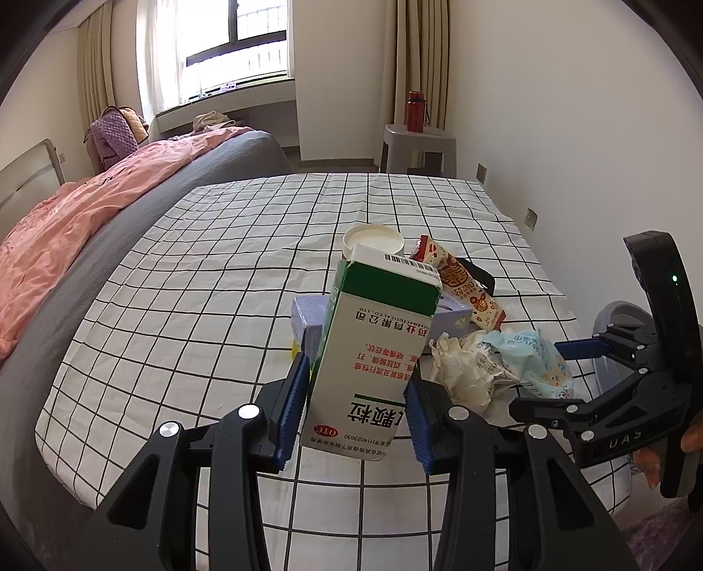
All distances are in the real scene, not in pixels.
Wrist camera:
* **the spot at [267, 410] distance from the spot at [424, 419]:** 50 mm.
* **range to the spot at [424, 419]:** 77 mm.
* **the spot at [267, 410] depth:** 79 mm.
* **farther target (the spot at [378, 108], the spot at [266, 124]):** The spot at [266, 124].
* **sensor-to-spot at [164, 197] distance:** 488 mm.
